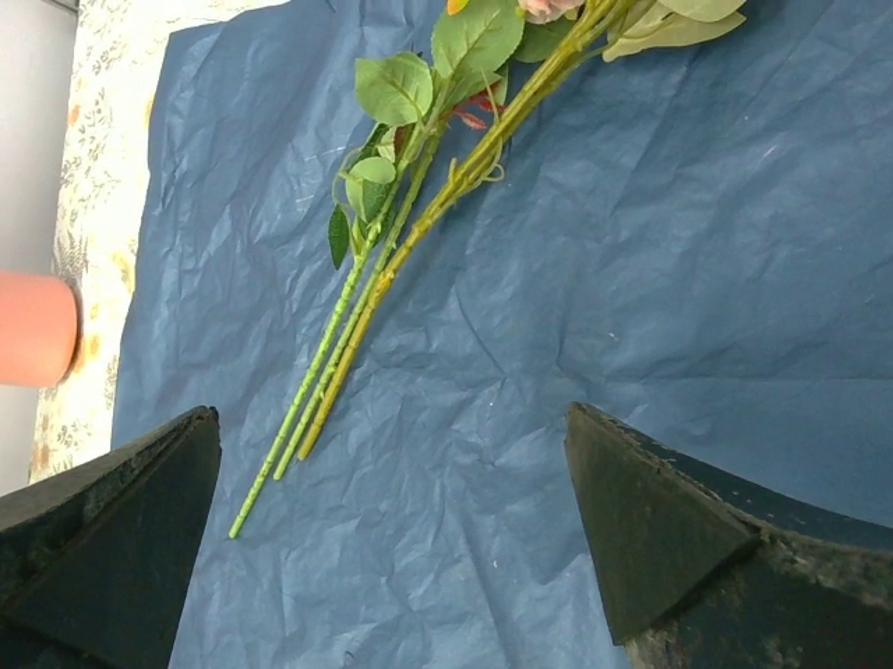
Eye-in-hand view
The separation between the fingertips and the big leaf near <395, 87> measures 165 mm.
